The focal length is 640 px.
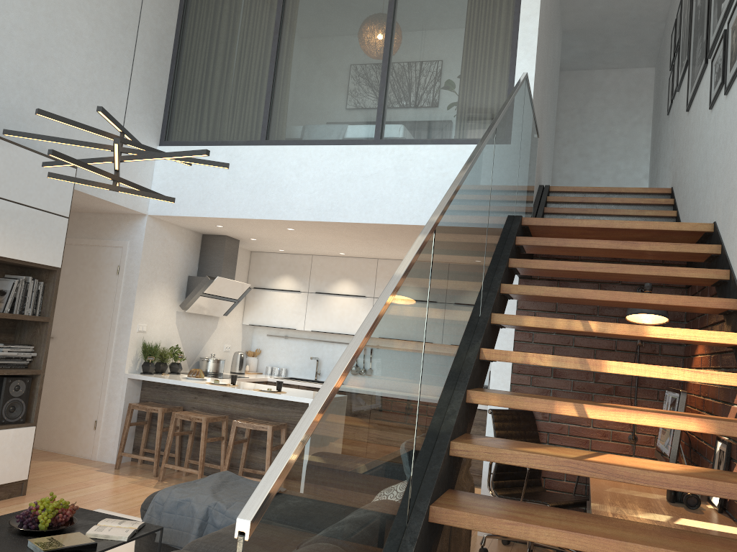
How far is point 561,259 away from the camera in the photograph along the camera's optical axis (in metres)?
4.97

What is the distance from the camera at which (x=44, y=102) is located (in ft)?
16.5

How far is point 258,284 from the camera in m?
8.12

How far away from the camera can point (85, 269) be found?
21.1 feet

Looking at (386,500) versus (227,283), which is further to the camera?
(227,283)

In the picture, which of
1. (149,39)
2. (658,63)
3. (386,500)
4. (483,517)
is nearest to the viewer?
(386,500)

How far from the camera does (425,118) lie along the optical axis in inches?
218

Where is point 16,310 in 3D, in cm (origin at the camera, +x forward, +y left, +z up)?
(465, 256, -25)

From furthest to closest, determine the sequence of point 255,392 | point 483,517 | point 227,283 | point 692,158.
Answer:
point 227,283
point 255,392
point 692,158
point 483,517

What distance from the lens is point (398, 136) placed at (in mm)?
5590

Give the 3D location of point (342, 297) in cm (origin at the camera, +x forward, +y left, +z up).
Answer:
(774, 32, -27)

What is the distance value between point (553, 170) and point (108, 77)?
6056mm

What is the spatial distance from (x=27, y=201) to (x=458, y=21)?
3.76 metres

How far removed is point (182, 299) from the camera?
6.90 m

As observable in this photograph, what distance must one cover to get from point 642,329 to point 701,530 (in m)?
0.84

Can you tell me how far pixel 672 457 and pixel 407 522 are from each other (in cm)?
230

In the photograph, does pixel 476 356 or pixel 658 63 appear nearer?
pixel 476 356

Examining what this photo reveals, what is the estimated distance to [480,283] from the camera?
2.96 m

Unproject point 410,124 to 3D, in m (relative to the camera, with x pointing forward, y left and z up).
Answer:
(5.57, -0.37, 1.32)

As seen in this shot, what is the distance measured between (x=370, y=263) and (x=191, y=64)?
2963mm

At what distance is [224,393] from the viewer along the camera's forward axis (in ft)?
19.6

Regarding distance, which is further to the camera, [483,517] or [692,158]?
[692,158]

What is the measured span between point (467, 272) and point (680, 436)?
6.28 feet
